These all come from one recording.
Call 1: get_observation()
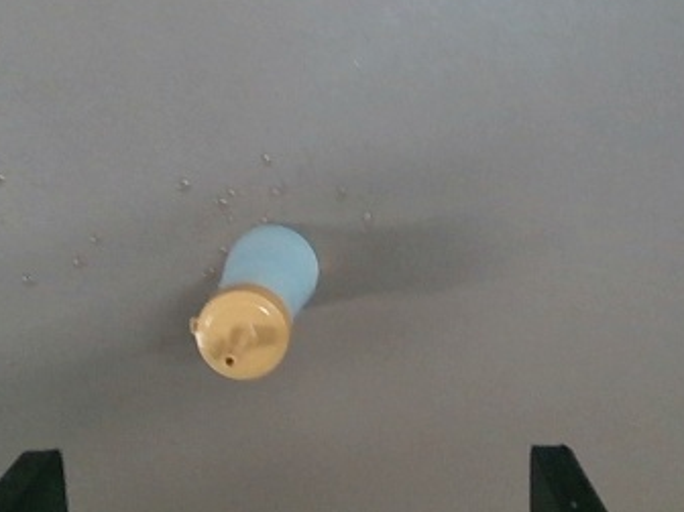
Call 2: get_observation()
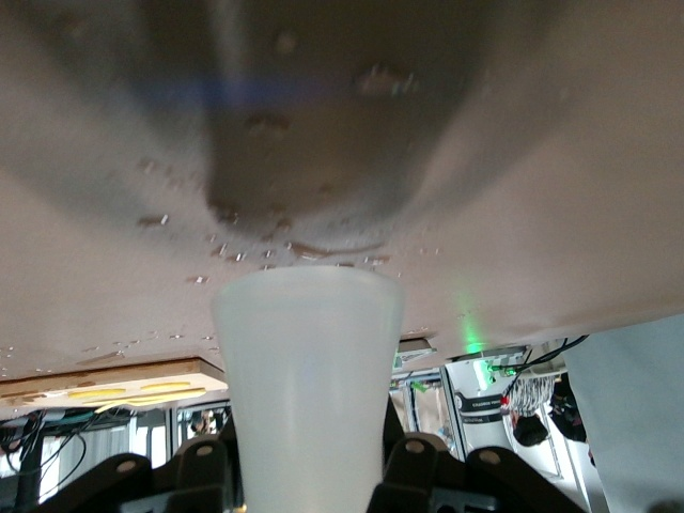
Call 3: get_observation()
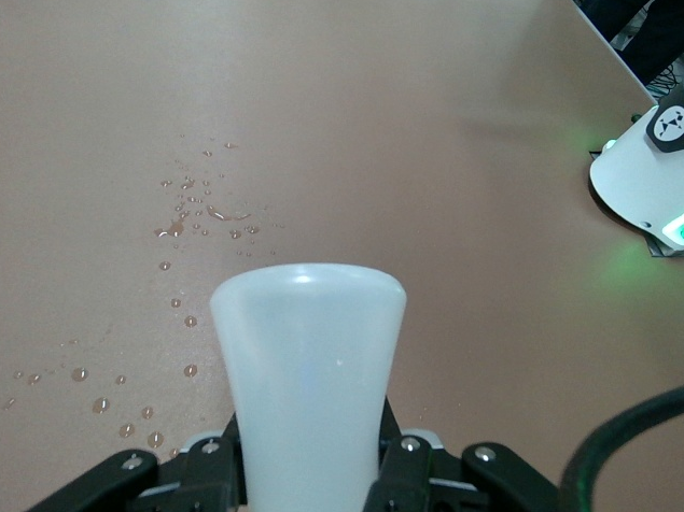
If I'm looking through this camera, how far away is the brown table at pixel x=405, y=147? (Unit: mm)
about 538 mm
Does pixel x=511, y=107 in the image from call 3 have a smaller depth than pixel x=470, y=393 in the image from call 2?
yes
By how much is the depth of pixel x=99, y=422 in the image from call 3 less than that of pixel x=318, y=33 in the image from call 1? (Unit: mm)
266 mm
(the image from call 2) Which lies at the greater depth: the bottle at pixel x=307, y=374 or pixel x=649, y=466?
pixel x=649, y=466
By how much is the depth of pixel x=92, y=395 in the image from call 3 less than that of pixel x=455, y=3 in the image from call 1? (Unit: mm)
248 mm
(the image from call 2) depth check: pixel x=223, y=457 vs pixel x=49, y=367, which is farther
pixel x=49, y=367
